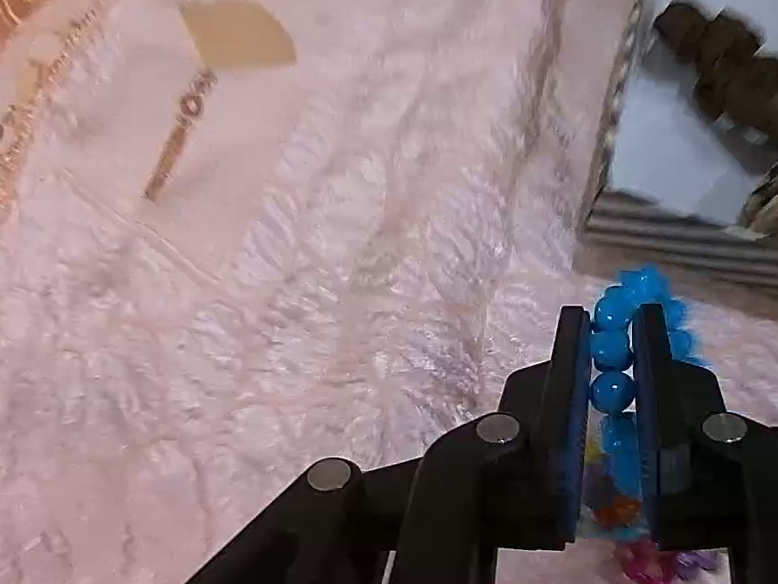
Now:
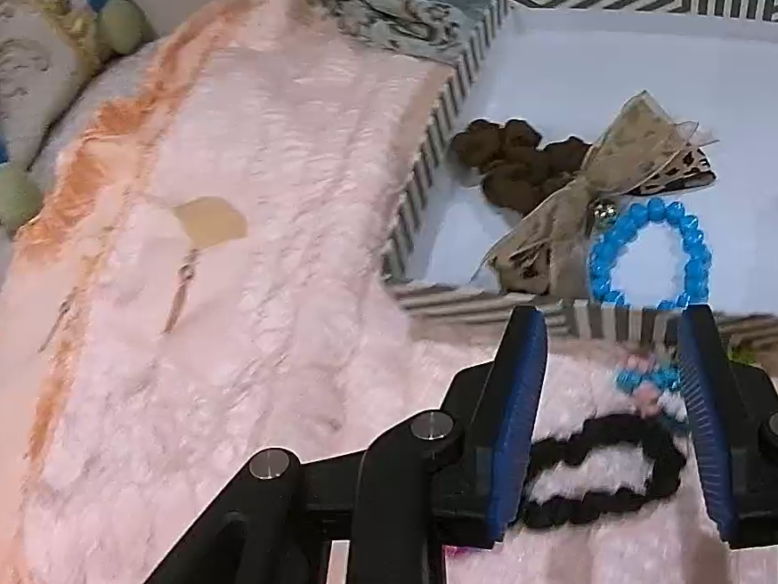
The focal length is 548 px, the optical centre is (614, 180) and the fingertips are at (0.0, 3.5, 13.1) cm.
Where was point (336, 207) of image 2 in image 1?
[471, 54]
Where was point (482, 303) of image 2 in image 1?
[726, 248]
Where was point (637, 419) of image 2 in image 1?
out of view
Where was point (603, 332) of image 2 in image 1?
out of view
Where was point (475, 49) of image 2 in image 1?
out of view
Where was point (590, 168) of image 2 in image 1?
out of view
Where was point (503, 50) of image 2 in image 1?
out of view
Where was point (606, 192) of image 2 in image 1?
out of view
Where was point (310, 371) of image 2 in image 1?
[430, 306]
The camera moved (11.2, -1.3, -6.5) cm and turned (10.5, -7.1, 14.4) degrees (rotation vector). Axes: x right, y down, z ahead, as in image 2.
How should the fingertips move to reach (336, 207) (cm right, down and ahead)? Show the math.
Same point in image 1: (471, 54)
Lens distortion: too large to triangulate
Depth ≈ 25.9 cm
Right of the camera ≈ -14.5 cm
Down from the camera ≈ 1.4 cm
Offset = (right, down, depth) - fingertips = (-14.5, 1.4, 25.9) - (0.0, 3.5, 13.1) = (-14.5, -2.1, 12.8) cm
Would the fingertips close on that exact spot? no
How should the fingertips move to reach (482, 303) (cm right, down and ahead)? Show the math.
Same point in image 1: (726, 248)
Lens distortion: small
With the camera's turn undone = (726, 248) rotated by (-10.5, 7.1, -14.4) degrees = (832, 315)
Disparity in x = 832 - 482 = 350 px
Pixels from centre = 832 - 614 = 218 px
Depth = (focal length * move right - pixels from centre * move ahead) / disparity = (548 * 11.2 - 218 * (-6.5)) / 350 = (6137.6 - (-1417)) / 350 = 7554.6 / 350 = 21.6 cm
Right of the camera ≈ -5.4 cm
Down from the camera ≈ 5.0 cm
Offset = (right, down, depth) - fingertips = (-5.4, 5.0, 21.6) - (0.0, 3.5, 13.1) = (-5.4, 1.5, 8.5) cm
Would the fingertips close on that exact spot? no
